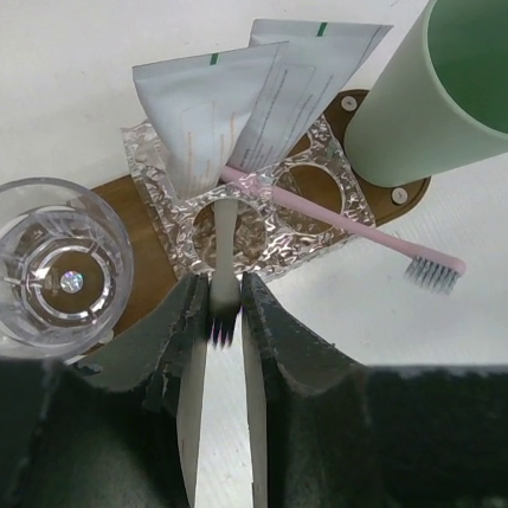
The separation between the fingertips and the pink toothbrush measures 10 centimeters.
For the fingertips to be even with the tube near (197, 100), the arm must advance 5 centimeters.
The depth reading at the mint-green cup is 26 centimeters.
